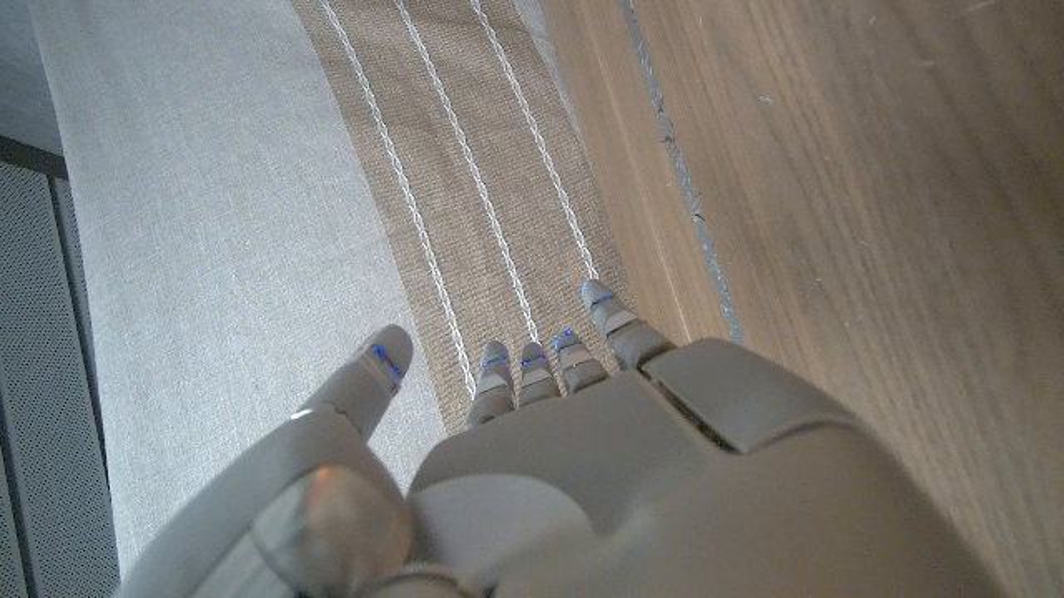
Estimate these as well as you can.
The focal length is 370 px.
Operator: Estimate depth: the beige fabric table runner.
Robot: 544mm or so.
